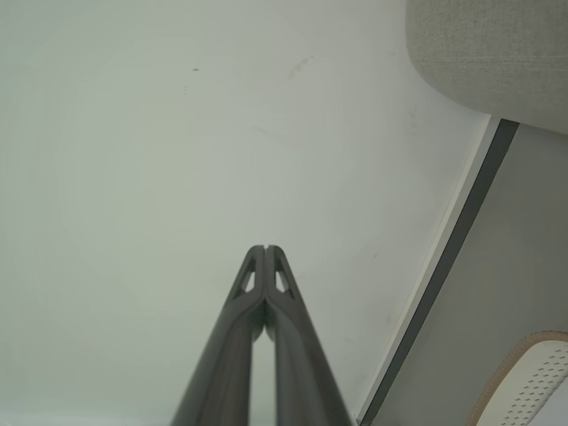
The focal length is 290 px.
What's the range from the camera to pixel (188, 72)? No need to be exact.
48 centimeters
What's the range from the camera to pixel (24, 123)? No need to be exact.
47 centimeters
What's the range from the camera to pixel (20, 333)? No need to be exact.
65 centimeters
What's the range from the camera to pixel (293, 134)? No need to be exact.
53 centimeters
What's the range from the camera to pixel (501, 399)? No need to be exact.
37 centimeters
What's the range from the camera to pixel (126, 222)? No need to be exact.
57 centimeters
